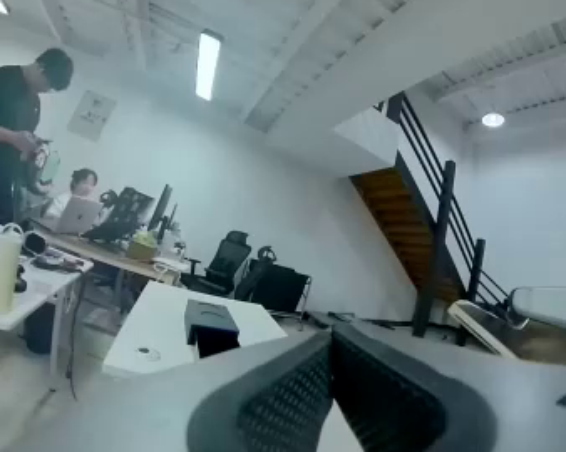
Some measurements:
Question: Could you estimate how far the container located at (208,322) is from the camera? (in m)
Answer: It's 0.874 m away.

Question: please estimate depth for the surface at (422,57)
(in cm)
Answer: Roughly 146.6 cm from the viewpoint.

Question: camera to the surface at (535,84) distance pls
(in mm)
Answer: About 3630 mm.

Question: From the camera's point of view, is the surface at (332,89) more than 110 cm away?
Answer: Yes.

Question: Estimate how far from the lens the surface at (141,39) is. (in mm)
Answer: Its depth is about 2680 mm.

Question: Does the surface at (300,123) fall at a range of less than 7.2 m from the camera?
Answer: Yes.

